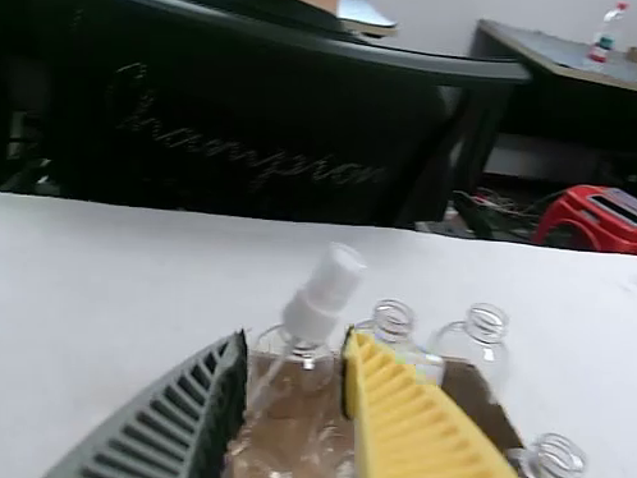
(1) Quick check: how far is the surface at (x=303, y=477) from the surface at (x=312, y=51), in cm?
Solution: 33.1
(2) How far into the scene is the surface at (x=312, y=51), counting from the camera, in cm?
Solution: 48.0
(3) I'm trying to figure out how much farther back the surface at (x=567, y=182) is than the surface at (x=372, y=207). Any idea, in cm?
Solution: 169.4
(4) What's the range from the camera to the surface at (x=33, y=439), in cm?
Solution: 30.1
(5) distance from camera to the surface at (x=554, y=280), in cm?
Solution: 55.4
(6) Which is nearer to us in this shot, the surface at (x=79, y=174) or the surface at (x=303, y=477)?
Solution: surface at (x=303, y=477)
